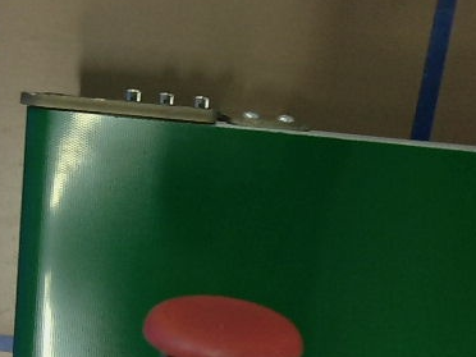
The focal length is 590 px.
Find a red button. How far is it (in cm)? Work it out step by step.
Pixel: (222, 341)
Edge pixels: (143, 327), (301, 353)
Span in pixels = √((301 - 143)² + (353 - 327)²) = 160 px
True span ≈ 4.1 cm
Depth = focal length · true span / span in pixels = 590 · 4.1 / 160 = 15.1 cm
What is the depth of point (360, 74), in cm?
30.5
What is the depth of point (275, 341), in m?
0.149
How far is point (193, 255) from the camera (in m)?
0.230
